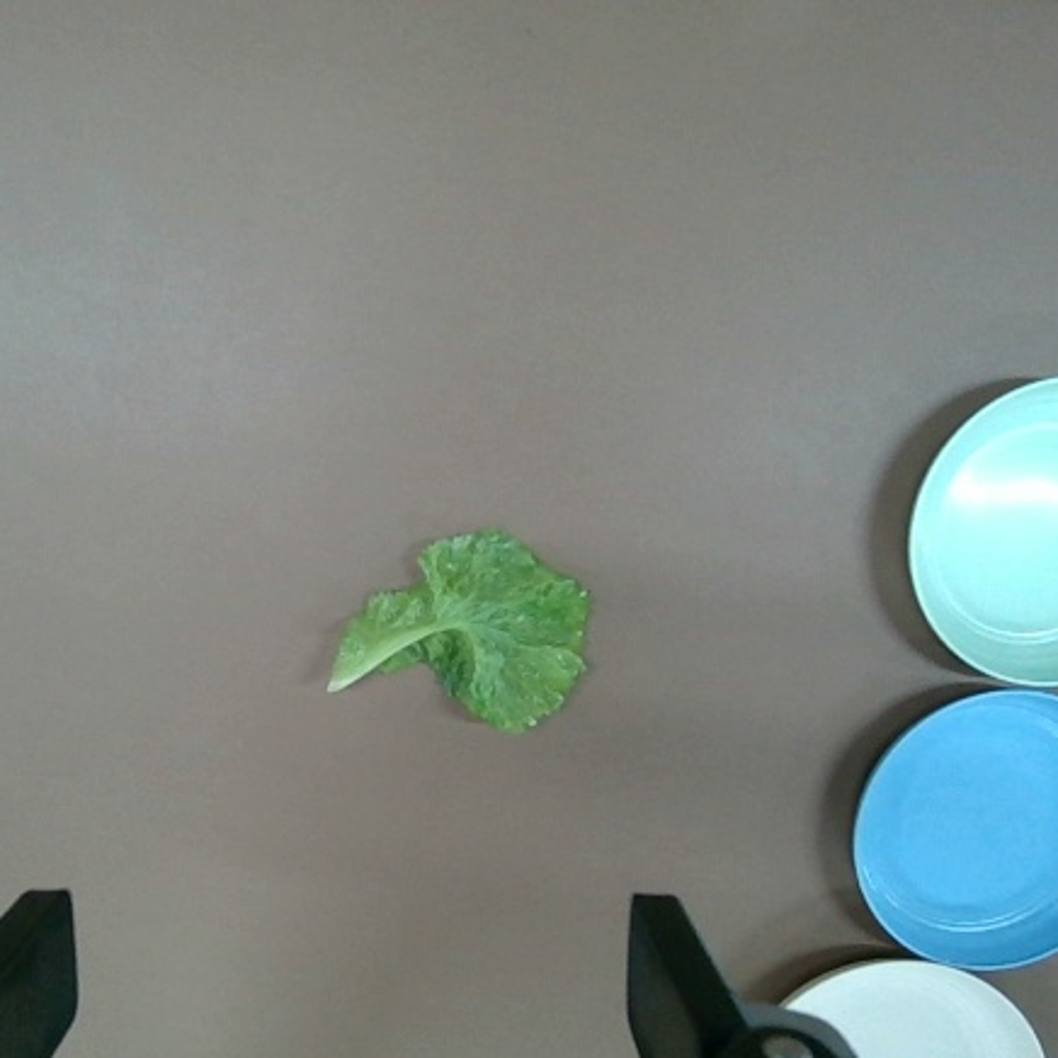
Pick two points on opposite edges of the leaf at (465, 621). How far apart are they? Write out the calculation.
Actual size ≈ 14.1 cm
Edges: (369, 599), (581, 649)
Size in pixels = sqrt((581 - 369)^2 + (649 - 599)^2) = 218 px
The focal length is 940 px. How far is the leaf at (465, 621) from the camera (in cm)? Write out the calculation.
Distance = focal length * actual size / size in pixels = 940 * 14.1 / 218 = 60.8 cm
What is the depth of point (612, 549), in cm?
61.4
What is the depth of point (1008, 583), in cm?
61.6
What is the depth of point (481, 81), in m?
0.567
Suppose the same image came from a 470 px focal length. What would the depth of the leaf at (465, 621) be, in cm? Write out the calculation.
Distance = focal length * actual size / size in pixels = 470 * 14.1 / 218 = 30.4 cm
